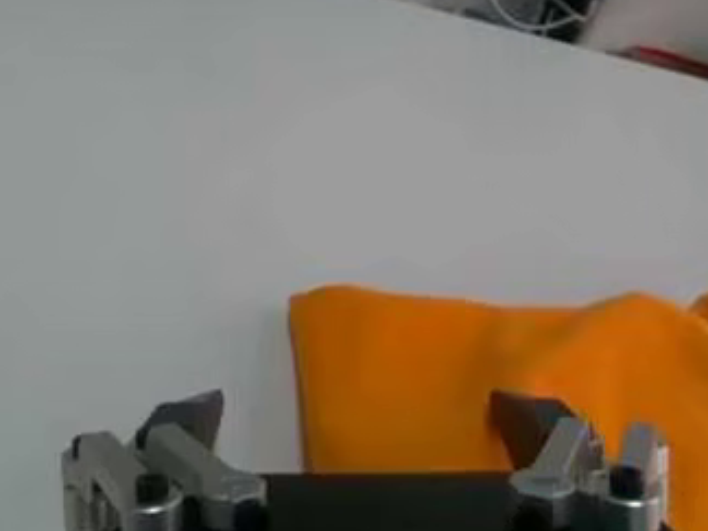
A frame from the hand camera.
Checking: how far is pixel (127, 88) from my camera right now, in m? 0.368 m
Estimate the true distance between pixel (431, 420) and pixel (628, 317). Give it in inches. 4.9 in
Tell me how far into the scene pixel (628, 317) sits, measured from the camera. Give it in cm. 33.9 cm
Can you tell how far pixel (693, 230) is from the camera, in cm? 45.4 cm
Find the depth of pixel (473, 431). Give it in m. 0.275 m
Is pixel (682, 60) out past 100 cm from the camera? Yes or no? yes
